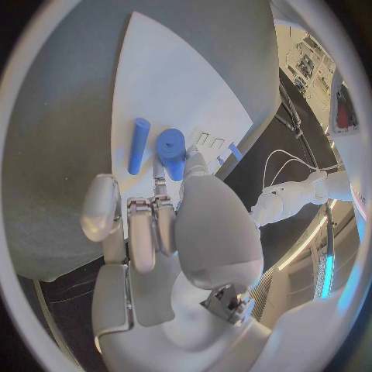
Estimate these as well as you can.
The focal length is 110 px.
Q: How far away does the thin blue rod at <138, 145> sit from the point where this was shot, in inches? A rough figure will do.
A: about 3 in
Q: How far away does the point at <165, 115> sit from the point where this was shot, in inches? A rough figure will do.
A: about 4 in
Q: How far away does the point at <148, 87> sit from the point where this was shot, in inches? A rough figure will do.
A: about 3 in
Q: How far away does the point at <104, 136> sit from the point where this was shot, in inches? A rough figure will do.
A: about 3 in
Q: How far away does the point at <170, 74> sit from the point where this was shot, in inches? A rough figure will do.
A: about 3 in
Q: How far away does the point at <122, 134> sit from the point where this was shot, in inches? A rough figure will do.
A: about 3 in
